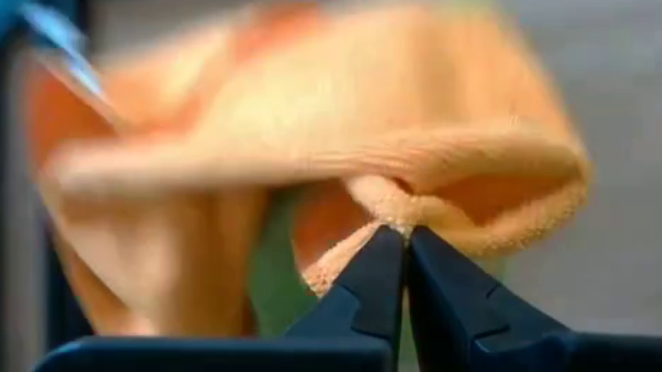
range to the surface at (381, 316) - 6 cm
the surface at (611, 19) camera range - 27 cm
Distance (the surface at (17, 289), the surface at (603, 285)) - 31 cm
